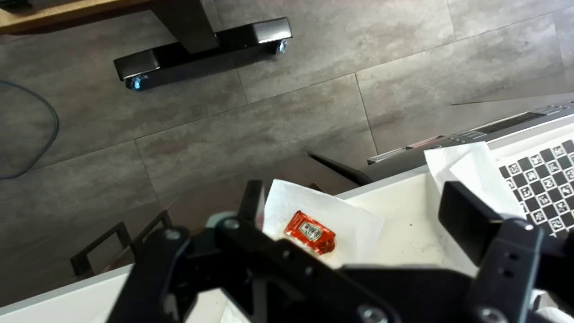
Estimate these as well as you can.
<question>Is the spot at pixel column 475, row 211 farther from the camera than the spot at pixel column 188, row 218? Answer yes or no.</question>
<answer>no</answer>
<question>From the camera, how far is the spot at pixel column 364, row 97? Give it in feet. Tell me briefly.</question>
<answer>It's 4.2 ft away.</answer>
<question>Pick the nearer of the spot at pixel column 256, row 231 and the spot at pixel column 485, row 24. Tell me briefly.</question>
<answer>That's the spot at pixel column 256, row 231.</answer>
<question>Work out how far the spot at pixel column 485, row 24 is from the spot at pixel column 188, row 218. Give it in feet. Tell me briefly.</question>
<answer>I'd say 4.4 ft.</answer>
